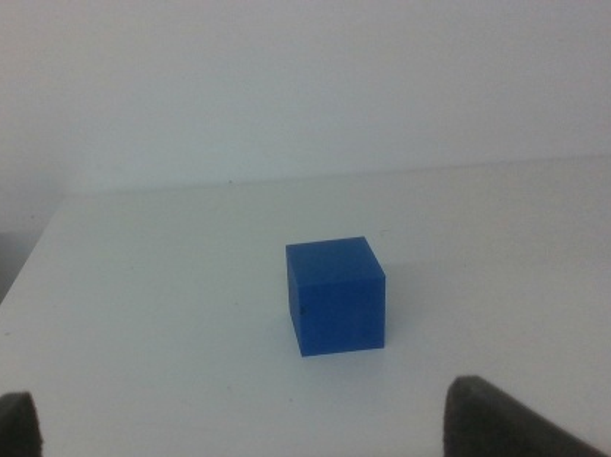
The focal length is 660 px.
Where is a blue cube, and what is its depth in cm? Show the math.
Location: (337, 298)
Edges: (331, 241), (344, 351)
Apparent size = √((344 − 331)² + (351 − 241)²) = 111 px
Real size ≈ 6.7 cm
Distance = focal length × real size / apparent size = 660 × 6.7 / 111 = 39.8 cm
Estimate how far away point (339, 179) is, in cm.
63.3
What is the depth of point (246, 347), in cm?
41.7
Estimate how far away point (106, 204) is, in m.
0.65
